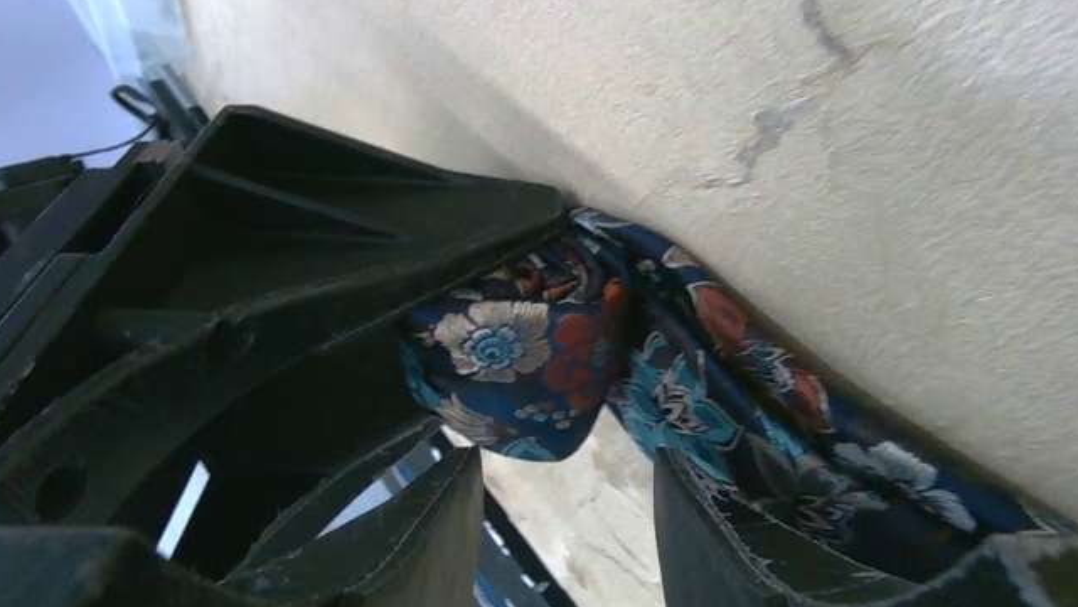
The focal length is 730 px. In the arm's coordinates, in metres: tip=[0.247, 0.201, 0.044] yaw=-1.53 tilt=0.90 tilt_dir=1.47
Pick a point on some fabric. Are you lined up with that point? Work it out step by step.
Fabric: at (598, 327)
Going straight down, the gripper lands at: (662, 388)
Gap right in the image ≈ -0.011 m
Gap up in the image ≈ 0.013 m
Image right, in the arm's axes = (cos(yaw), sin(yaw)) = (cos(-1.53), sin(-1.53)) = (0.041, -0.999)
Image up, in the arm's axes = (-sin(yaw), cos(yaw)) = (0.999, 0.041)
Move = gap right · image right + gap up · image up = -0.011 · (0.041, -0.999) + 0.013 · (0.999, 0.041) = (0.013, 0.012) m
Target = tip + move = (0.247, 0.201) + (0.013, 0.012) = (0.260, 0.213) m
Distance to move = √(0.013² + 0.012²) = 0.018 m
Lined up (within 0.02 m)? 0.018 < 0.02, so yes
